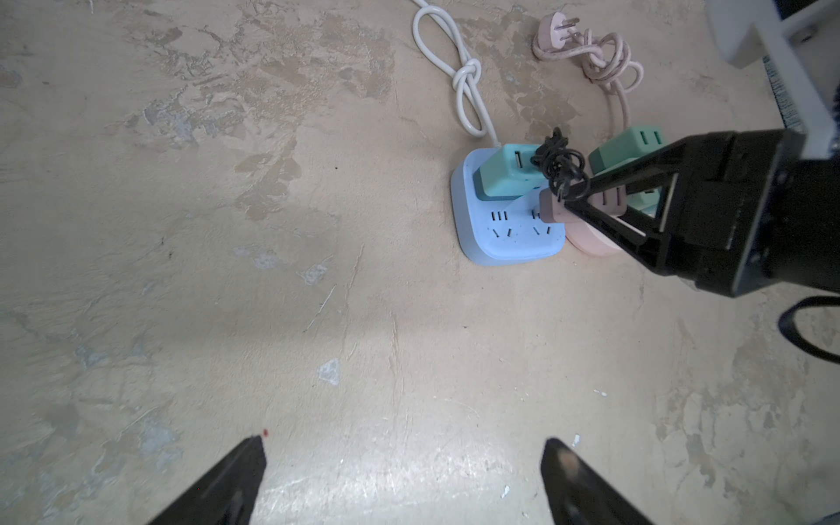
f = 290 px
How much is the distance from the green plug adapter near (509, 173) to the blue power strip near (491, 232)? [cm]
5.2
